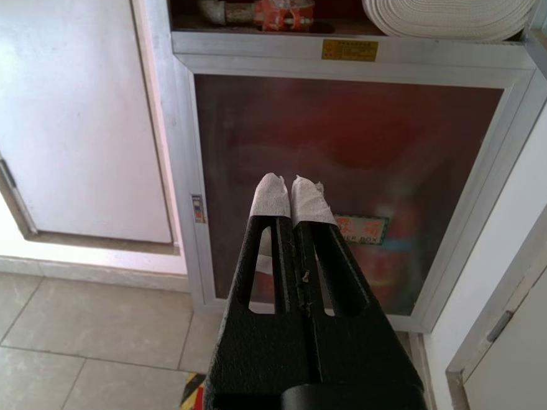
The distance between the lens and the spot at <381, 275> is 107.1 centimetres.
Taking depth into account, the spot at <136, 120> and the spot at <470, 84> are 81.2 centimetres apart.
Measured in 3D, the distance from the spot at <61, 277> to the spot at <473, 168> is 144.1 centimetres.
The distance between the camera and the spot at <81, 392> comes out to 117.7 centimetres.
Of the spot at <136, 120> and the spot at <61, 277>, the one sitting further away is the spot at <61, 277>.
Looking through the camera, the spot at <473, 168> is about 82.9 centimetres away.
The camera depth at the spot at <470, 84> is 72.4 centimetres.
